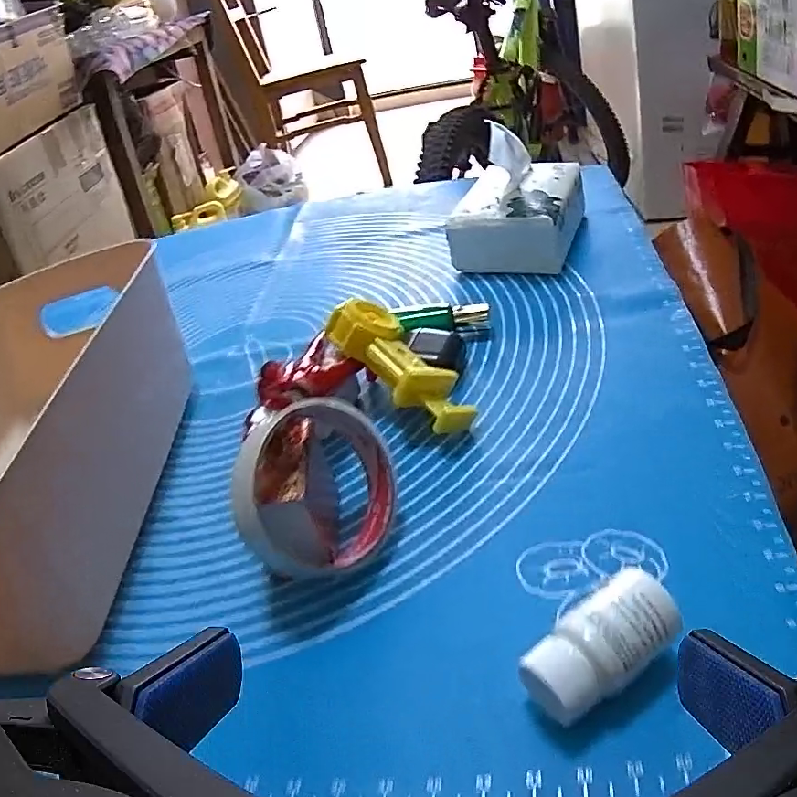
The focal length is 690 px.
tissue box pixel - (519, 217)
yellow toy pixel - (405, 372)
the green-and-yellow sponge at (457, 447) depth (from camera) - not found
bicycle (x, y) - (519, 66)
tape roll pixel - (313, 500)
